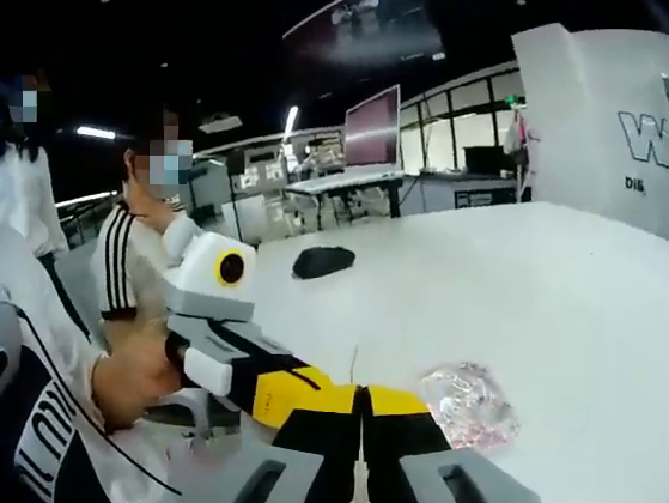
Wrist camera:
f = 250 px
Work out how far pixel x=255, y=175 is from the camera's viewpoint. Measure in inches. 199 inches.
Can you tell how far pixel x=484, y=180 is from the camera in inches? 84 inches.
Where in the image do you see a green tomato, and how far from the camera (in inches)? Not found.
